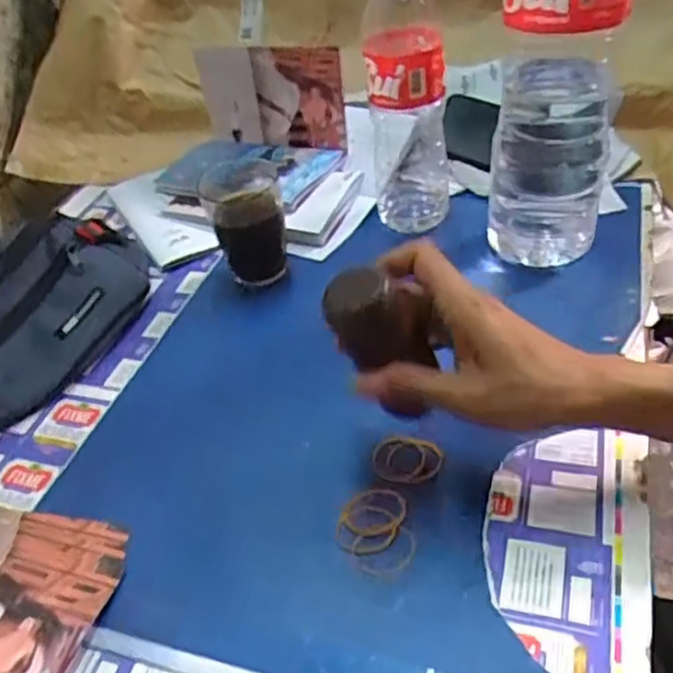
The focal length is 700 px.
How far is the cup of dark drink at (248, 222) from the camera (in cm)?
57.9
